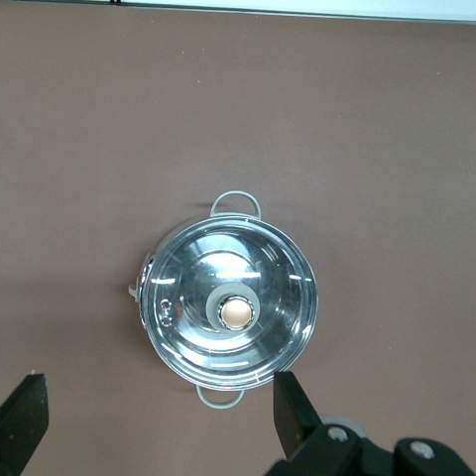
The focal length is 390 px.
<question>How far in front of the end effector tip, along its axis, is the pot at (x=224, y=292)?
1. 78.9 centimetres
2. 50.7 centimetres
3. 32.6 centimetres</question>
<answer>3</answer>
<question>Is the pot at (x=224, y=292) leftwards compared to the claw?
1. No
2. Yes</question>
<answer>1</answer>
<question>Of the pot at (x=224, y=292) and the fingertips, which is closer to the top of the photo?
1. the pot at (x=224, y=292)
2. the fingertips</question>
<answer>1</answer>
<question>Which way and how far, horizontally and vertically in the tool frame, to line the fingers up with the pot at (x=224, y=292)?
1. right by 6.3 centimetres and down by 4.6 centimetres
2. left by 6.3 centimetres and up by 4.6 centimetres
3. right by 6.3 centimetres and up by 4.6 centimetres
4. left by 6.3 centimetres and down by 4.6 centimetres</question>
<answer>1</answer>
